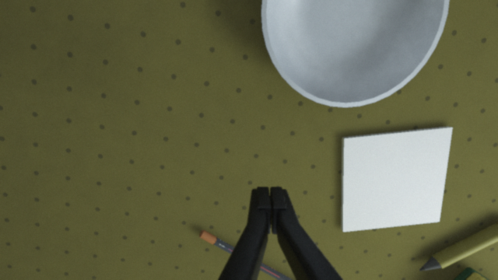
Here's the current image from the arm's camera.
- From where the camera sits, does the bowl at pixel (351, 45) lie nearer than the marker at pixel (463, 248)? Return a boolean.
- True
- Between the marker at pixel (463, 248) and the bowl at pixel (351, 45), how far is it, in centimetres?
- 21.0 centimetres.
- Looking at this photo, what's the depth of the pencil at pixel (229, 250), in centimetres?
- 21.9 centimetres.
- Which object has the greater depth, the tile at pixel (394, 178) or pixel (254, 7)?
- The tile at pixel (394, 178).
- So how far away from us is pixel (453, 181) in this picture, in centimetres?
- 21.6 centimetres.
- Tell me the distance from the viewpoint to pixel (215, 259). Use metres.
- 0.229 metres.
